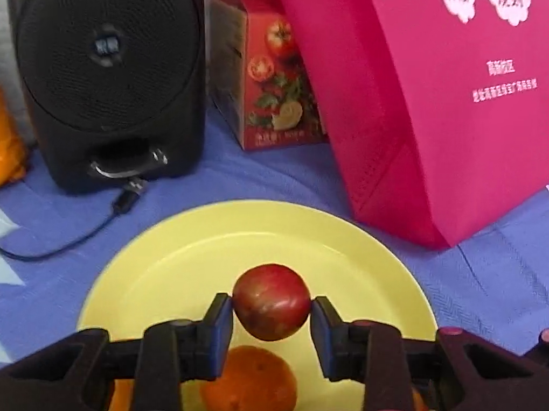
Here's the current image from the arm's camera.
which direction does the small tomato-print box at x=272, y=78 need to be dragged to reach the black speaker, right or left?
left
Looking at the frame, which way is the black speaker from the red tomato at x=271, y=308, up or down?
up
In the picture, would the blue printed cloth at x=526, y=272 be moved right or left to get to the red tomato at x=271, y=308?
left
